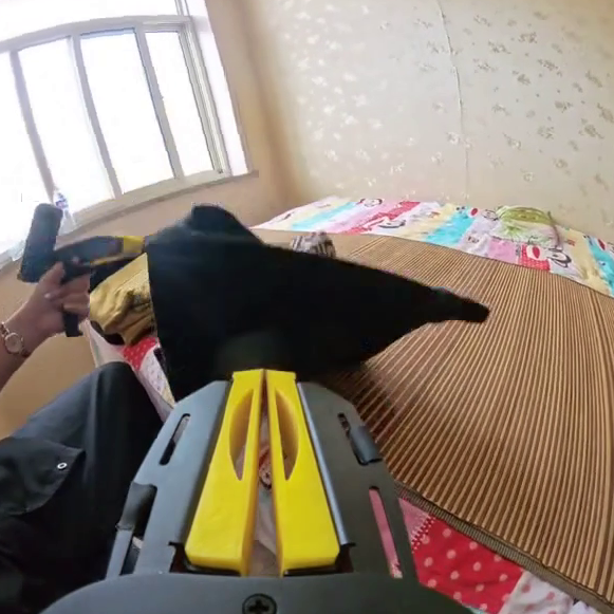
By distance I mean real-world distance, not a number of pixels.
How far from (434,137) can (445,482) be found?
184.3 centimetres

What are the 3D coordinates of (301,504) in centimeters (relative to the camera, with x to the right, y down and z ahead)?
(0.0, 4.7, 6.1)

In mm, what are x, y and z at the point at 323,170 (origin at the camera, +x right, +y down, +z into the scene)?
(145, -1010, 2143)

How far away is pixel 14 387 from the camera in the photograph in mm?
1126

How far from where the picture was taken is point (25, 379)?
1.184 m

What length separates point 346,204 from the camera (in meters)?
1.887

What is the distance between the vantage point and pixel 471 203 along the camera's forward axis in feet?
5.199

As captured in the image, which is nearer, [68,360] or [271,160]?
[68,360]

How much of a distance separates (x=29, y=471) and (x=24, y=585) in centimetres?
22.7

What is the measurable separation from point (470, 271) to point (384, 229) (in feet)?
1.643

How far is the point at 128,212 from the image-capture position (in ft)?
5.241

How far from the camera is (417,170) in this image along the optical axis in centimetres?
171.3

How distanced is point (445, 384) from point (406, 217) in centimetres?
122.1

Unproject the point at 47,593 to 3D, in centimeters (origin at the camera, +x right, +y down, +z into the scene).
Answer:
(-23.8, 25.1, 11.1)

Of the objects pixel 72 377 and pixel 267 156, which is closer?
pixel 72 377

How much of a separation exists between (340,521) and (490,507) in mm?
291

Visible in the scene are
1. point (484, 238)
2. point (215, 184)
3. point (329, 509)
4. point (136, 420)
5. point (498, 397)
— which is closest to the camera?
point (329, 509)

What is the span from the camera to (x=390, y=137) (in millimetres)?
1726

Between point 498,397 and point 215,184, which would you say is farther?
point 215,184

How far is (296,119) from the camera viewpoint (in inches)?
81.41

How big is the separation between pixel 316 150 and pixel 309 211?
2.127 ft

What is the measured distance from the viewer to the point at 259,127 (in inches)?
85.75

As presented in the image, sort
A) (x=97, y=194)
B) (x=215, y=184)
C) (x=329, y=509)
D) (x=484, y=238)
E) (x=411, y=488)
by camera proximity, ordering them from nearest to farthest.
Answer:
(x=329, y=509)
(x=411, y=488)
(x=484, y=238)
(x=97, y=194)
(x=215, y=184)
